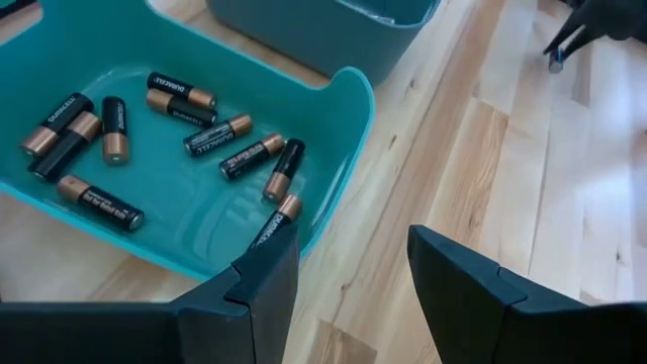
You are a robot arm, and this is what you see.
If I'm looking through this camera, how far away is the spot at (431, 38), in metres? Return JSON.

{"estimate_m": 0.363}

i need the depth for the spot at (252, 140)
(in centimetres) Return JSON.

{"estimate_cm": 24.4}

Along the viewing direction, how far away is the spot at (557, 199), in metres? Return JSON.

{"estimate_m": 0.292}

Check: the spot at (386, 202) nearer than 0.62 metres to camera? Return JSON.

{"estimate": true}

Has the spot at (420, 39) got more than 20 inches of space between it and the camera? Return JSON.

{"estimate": false}

